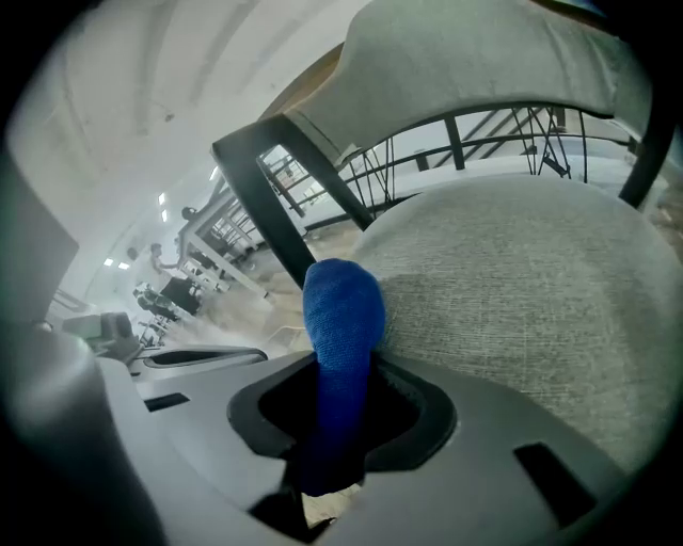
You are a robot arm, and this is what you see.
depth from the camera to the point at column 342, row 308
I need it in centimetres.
9.9 cm from the camera.
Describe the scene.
A fisheye view looks past grey gripper parts toward a chair with a dark frame. Beyond it is a bright indoor space with railings, ceiling lights and what look like people and equipment in the background.
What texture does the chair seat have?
It has a woven, fabric-like texture with fine flecks.
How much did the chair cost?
I can't tell the chair's price from the photo.
